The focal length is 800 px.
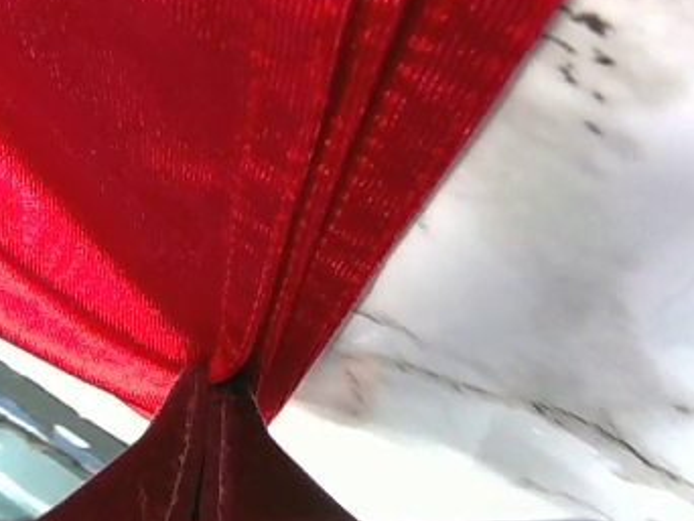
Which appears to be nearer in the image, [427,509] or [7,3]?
[7,3]

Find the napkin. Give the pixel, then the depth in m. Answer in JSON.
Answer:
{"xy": [59, 37], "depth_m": 0.084}

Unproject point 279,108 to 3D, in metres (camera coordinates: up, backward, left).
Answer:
(0.014, -0.076, 0.007)

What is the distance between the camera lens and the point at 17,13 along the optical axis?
0.083 m

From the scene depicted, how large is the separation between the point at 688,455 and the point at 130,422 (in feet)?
0.578

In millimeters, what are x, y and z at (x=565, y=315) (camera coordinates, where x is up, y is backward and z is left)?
(-6, -84, -22)

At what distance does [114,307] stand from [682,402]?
0.299 ft

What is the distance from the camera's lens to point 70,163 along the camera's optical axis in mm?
106

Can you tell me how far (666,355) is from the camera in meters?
0.081

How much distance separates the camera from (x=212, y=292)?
4.50 inches

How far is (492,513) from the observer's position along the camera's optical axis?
0.465 ft

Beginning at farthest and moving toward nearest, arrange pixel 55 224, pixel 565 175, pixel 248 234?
pixel 55 224 → pixel 248 234 → pixel 565 175

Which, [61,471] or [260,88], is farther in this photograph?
[61,471]

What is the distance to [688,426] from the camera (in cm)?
8.9

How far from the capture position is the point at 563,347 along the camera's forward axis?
0.290 feet

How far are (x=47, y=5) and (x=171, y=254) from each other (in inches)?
1.65

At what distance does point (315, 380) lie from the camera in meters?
0.132

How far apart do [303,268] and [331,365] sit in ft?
0.108
